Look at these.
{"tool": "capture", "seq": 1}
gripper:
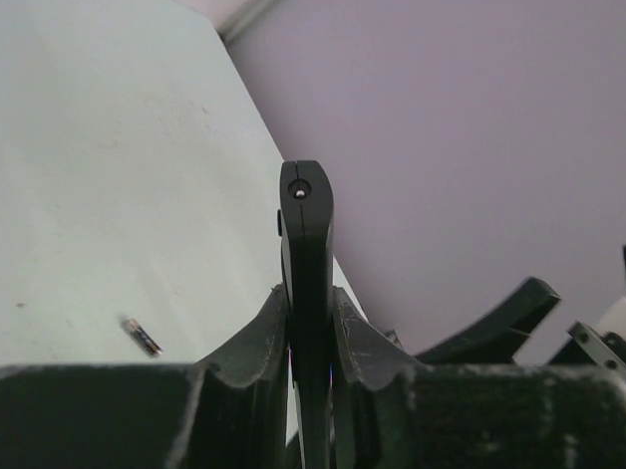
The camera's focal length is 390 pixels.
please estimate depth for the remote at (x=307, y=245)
9.4 cm

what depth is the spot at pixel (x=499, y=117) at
64.0 cm

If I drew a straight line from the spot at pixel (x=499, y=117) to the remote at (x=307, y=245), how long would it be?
65.9 cm

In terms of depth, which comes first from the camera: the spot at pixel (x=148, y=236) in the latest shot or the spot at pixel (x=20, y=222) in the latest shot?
the spot at pixel (x=20, y=222) in the latest shot

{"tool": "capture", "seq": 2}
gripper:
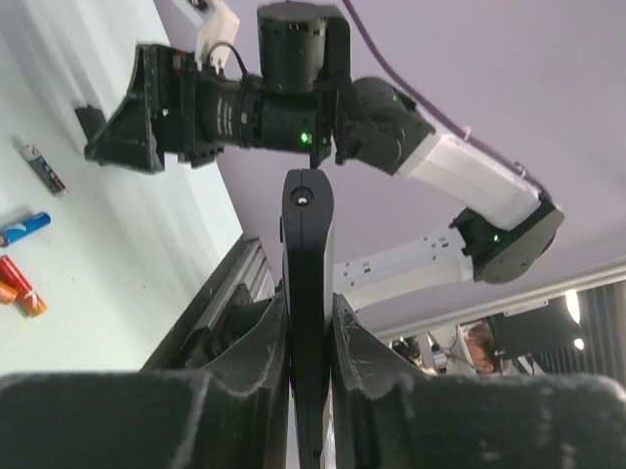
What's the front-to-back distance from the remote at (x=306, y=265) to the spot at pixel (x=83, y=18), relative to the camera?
33.2 cm

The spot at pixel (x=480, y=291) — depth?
87.8 cm

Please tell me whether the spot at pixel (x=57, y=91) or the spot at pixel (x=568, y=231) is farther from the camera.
the spot at pixel (x=568, y=231)

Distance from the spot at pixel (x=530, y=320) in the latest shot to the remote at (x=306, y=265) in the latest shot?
102.7 cm

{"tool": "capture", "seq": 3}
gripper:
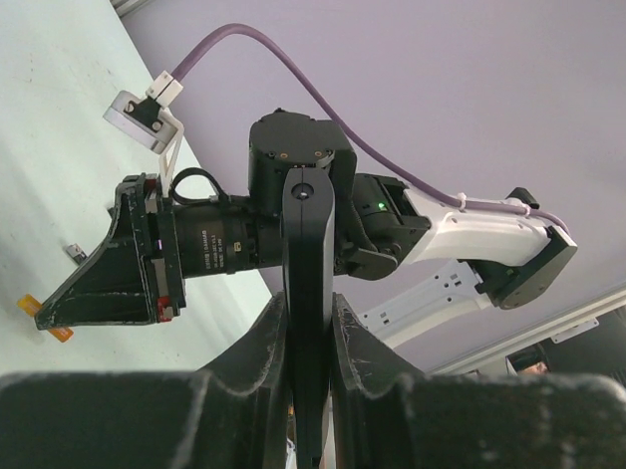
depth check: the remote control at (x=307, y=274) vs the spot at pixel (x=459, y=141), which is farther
the spot at pixel (x=459, y=141)

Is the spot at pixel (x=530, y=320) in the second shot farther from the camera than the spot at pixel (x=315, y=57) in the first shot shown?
yes

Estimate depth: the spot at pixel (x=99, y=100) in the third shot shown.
53.9 cm

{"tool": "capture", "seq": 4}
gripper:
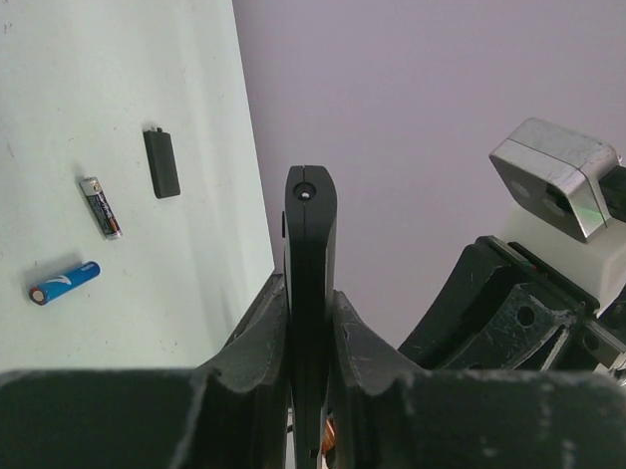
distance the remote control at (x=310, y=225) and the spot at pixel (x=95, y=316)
20.7 cm

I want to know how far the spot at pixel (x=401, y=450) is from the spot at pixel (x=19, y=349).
21.6 cm

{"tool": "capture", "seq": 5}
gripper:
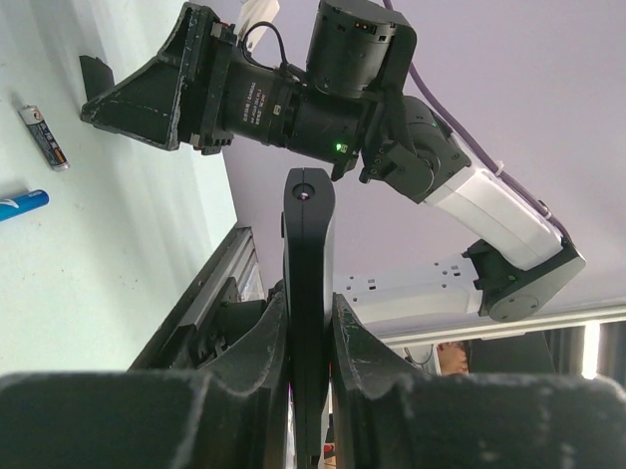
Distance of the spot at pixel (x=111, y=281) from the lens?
30.9 cm

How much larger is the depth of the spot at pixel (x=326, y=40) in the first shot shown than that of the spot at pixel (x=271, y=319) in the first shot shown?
63.0 cm

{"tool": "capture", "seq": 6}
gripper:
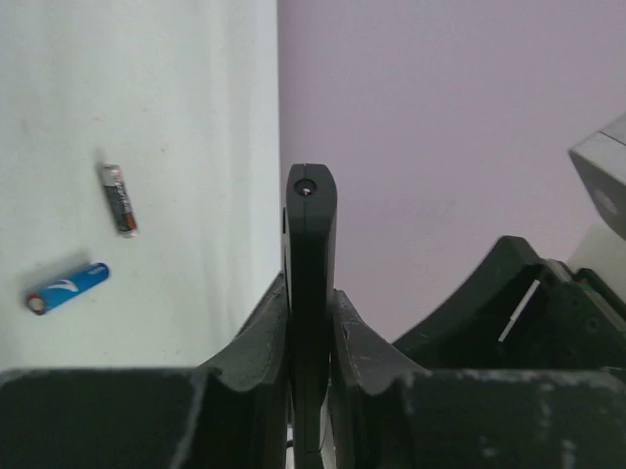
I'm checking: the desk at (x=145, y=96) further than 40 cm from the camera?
no

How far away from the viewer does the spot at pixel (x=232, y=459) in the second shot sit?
5.2 cm

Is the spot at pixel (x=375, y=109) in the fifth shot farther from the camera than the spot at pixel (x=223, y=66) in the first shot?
no

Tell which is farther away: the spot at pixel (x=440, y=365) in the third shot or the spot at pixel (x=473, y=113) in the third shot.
the spot at pixel (x=440, y=365) in the third shot

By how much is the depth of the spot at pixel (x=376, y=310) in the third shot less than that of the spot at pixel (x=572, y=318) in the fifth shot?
34.0 cm

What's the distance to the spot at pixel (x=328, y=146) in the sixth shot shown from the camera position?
69.6 cm

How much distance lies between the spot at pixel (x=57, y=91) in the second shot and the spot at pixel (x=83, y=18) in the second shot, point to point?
13.7 cm

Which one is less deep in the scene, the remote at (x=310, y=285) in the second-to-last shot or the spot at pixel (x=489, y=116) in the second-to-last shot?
the remote at (x=310, y=285) in the second-to-last shot

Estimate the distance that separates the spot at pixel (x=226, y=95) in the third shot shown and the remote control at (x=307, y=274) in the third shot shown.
80.3 cm

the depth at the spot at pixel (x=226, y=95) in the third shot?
82.2 cm

